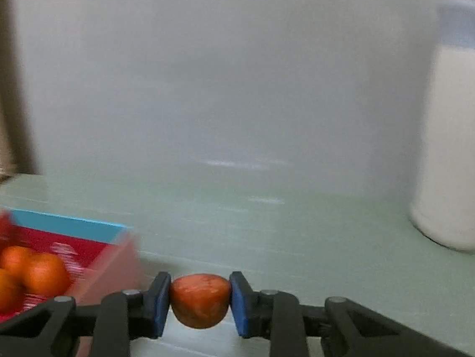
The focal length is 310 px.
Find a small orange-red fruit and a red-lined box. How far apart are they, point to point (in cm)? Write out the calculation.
Small orange-red fruit: at (200, 304), depth ≈ 11.3 cm
Red-lined box: at (74, 225), depth ≈ 27.3 cm
Gap across the image ≈ 11.8 cm
Depth gap = 27.3 - 11.3 = 16.0 cm
Total distance = √(gap across the image² + depth gap²) = √(11.8² + 16.0²) = 19.9 cm
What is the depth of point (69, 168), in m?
0.61
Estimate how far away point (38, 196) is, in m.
0.47
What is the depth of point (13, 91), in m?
0.59
